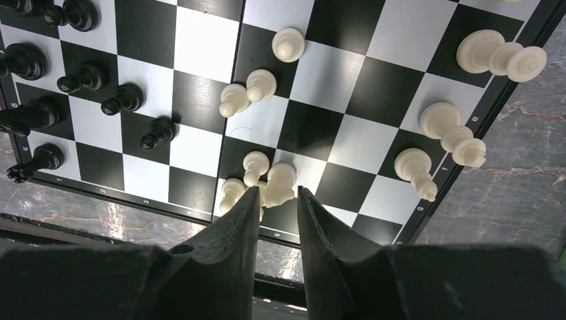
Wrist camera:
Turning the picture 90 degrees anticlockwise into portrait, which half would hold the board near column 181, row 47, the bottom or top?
bottom

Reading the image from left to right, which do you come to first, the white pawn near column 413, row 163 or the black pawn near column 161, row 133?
the black pawn

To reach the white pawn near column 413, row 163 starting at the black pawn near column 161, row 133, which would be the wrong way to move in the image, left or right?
left

